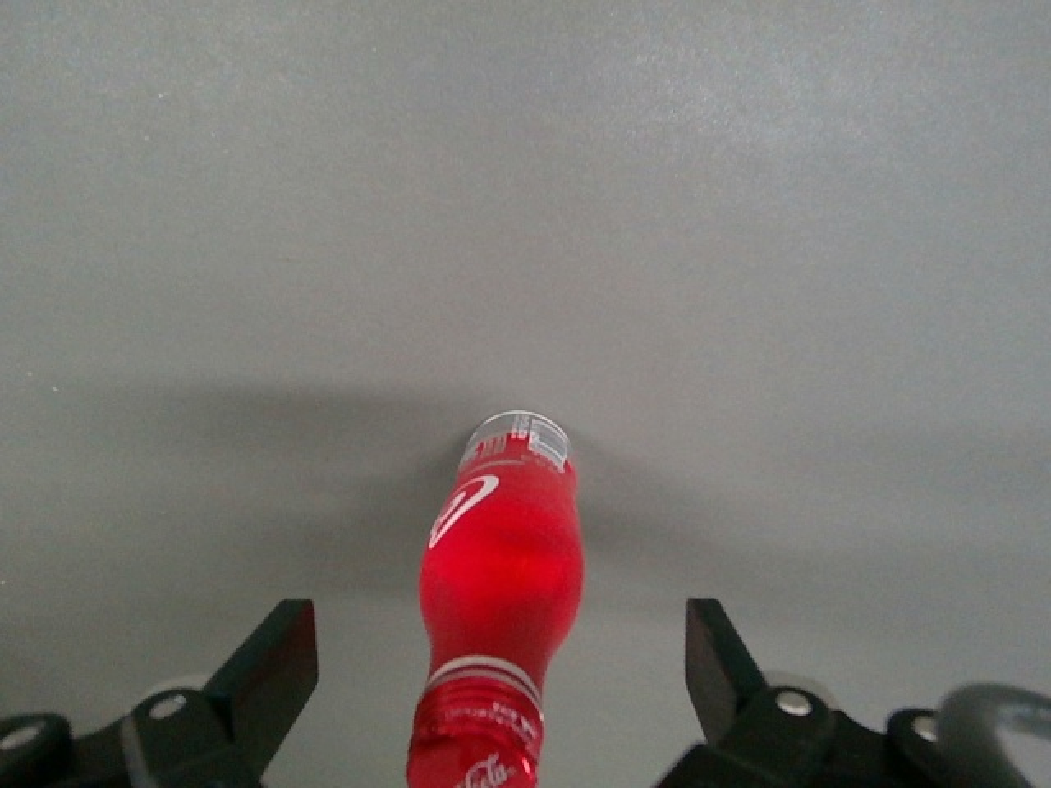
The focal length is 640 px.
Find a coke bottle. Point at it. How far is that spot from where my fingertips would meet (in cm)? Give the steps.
Where the fingertips would meet: at (493, 612), depth ≈ 15.5 cm
Coke bottle: at (500, 609), depth ≈ 14.4 cm
Forward = object depth - fingertip depth = 14.4 - 15.5 = -1.1 cm
Right of the fingertips ≈ 0.2 cm
Down from the fingertips ≈ -0.4 cm
Straight-line distance = √(forward² + right² + down²) = √((-1.1)² + 0.2² + (-0.4)²) = 1.2 cm
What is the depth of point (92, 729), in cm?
33.5
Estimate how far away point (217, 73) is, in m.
0.26
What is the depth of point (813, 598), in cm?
31.7
